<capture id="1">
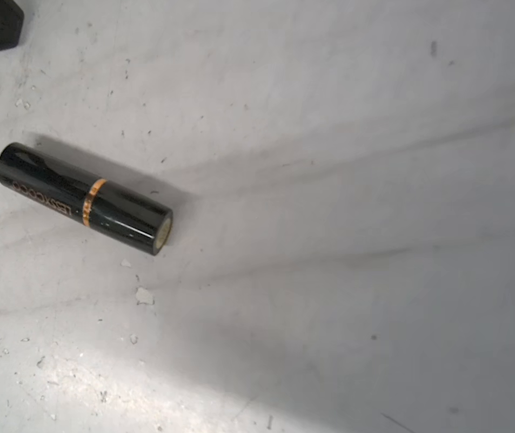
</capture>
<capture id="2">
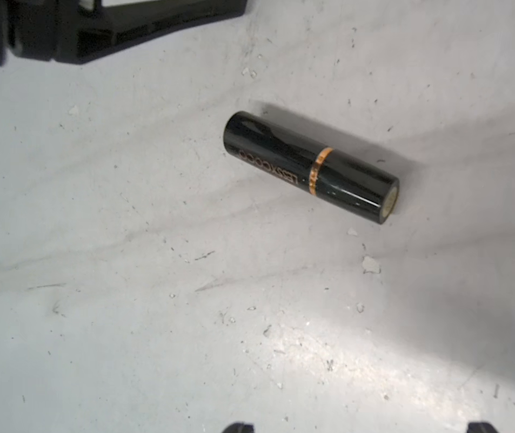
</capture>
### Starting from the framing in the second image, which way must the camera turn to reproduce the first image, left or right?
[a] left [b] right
b

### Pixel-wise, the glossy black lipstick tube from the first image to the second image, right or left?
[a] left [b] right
b

